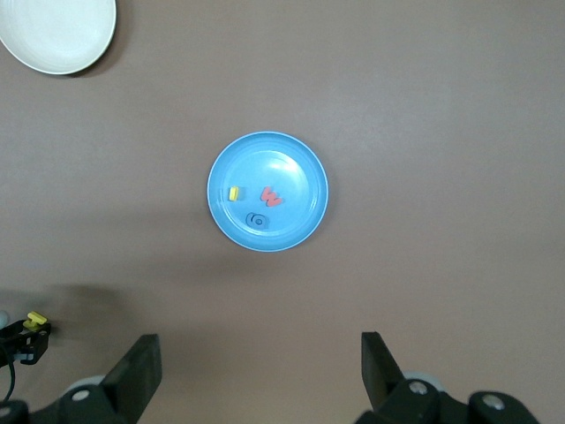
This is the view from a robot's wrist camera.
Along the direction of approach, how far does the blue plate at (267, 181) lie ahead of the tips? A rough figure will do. I'd say 0.42 metres.
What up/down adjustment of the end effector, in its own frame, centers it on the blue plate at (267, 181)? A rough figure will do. It's 0.07 metres up.
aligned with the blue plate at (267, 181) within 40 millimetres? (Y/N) N
